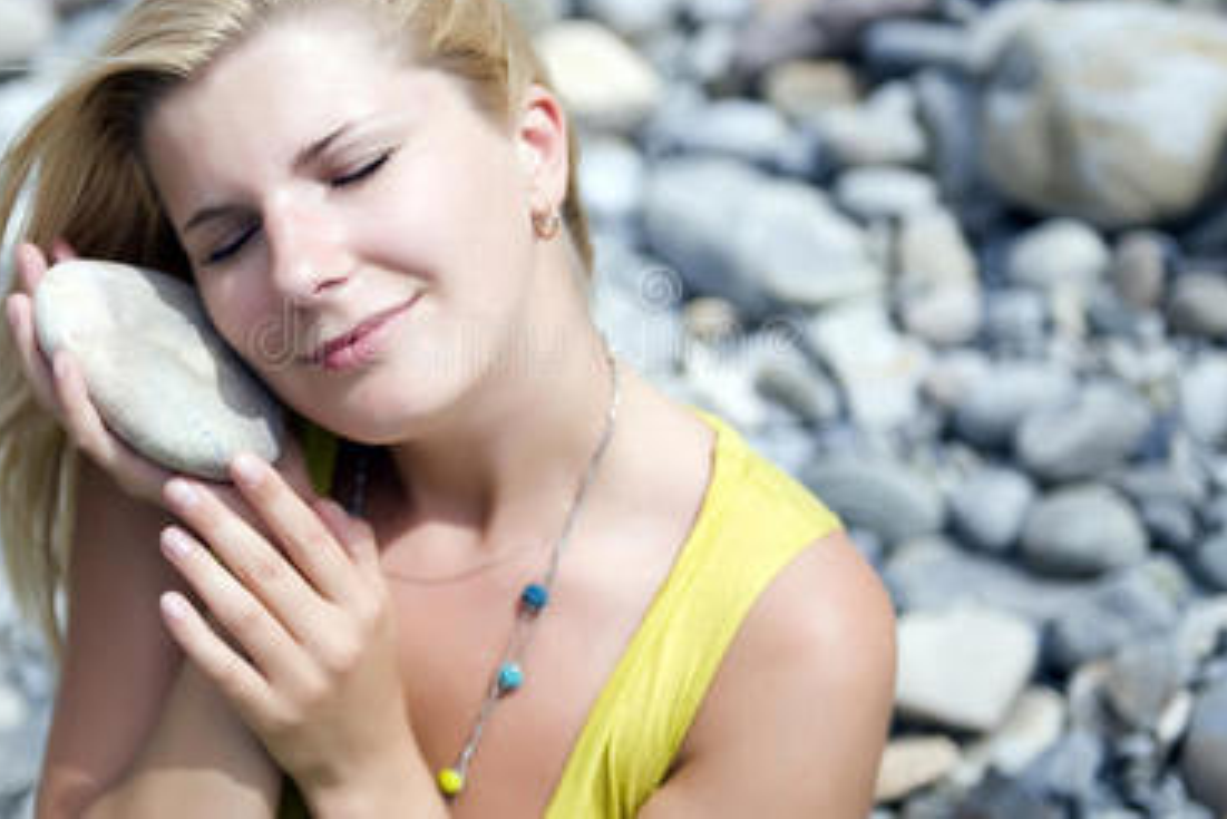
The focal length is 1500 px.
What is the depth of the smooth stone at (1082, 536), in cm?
365.6
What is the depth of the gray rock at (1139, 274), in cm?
434.8
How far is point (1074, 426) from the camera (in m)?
3.863
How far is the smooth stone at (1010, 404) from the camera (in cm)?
408.6
